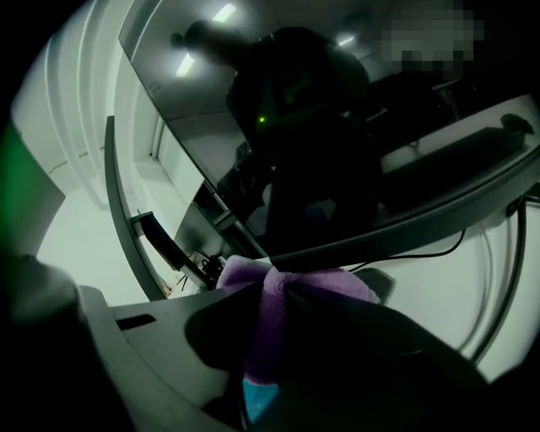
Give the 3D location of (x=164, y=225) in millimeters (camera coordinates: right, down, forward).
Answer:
(-897, 67, 876)

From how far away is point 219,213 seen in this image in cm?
110.5

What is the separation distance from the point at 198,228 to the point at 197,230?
26mm

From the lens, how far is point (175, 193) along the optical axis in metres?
0.92

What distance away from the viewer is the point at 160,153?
802mm

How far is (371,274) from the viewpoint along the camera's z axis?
14.6cm

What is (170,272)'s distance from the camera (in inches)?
49.93

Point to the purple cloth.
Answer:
[254, 274]

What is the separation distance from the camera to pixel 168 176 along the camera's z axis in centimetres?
90.5

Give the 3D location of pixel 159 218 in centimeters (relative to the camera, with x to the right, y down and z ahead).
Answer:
(-91.5, 0.4, 84.6)

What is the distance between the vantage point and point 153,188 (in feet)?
2.65

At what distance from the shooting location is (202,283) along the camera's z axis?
37.6 cm
